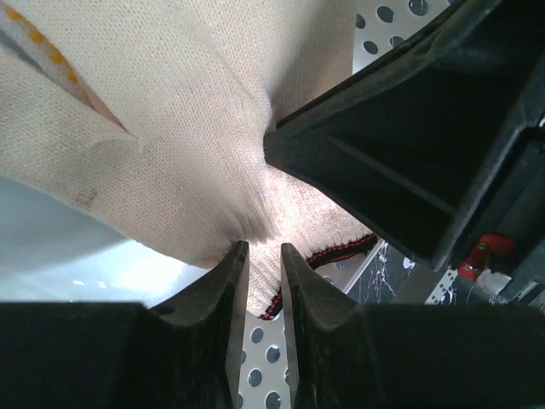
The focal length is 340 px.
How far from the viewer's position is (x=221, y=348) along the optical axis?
0.068 meters

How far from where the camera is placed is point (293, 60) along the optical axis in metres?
0.127

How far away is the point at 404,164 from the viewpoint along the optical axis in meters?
0.104

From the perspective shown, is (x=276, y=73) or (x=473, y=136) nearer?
(x=473, y=136)

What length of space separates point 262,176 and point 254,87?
35 millimetres

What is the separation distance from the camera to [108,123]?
0.348 feet

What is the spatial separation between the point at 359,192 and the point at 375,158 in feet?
0.058

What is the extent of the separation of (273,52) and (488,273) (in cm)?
9.9

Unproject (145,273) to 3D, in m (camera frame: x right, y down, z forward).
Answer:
(-0.058, 0.031, 0.159)

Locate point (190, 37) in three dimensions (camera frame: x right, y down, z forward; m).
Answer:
(-0.024, -0.054, 0.105)

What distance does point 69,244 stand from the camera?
0.137 meters

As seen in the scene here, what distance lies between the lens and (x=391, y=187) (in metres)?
0.114

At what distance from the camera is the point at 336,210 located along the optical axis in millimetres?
157

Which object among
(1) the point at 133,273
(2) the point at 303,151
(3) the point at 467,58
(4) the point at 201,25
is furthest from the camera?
(1) the point at 133,273

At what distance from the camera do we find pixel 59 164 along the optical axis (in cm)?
10.3

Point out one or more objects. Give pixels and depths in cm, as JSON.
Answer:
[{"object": "perforated basket floor", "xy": [264, 366], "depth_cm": 16.7}, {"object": "glove", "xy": [170, 128], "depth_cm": 11.5}]

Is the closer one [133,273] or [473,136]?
[473,136]

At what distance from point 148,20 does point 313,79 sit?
66mm
